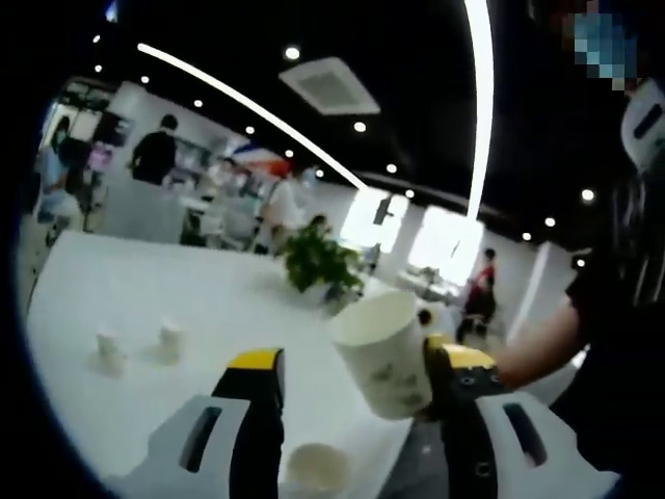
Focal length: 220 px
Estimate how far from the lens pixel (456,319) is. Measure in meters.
0.27 meters
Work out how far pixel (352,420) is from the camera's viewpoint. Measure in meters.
0.36 meters
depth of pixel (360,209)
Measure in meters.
5.77 meters
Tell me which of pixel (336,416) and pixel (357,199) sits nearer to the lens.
pixel (336,416)
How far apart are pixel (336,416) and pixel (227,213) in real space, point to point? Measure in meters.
2.63 meters
